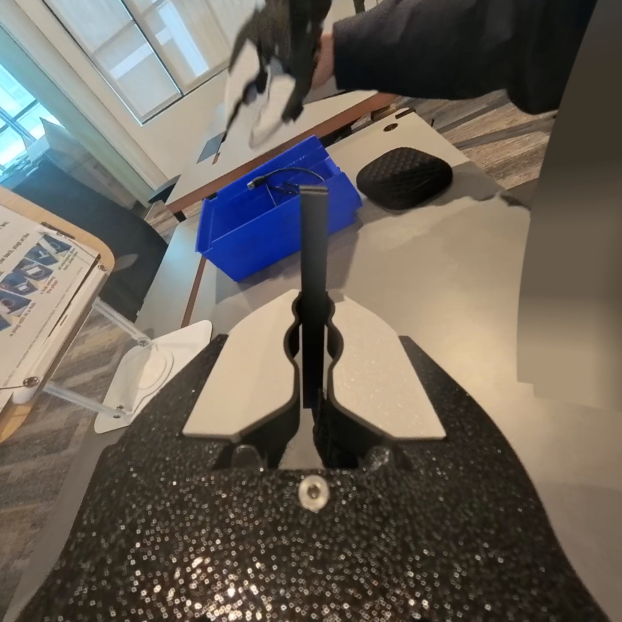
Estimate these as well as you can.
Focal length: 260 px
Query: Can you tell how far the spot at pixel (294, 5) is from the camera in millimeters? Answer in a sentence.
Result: From the viewpoint of this photo, the spot at pixel (294, 5) is 289 mm away.
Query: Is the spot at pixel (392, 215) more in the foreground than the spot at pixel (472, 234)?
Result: no
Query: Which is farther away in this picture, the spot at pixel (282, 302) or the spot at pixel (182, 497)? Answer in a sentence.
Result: Of the spot at pixel (282, 302) and the spot at pixel (182, 497), the more remote from the camera is the spot at pixel (282, 302).
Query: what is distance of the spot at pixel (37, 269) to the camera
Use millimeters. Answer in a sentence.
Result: The image puts the spot at pixel (37, 269) at a depth of 349 mm.
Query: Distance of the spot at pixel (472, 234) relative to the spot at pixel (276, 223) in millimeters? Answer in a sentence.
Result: The distance separating the spot at pixel (276, 223) and the spot at pixel (472, 234) is roughly 298 mm.
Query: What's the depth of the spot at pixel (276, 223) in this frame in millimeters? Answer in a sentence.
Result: The spot at pixel (276, 223) has a depth from the camera of 445 mm.
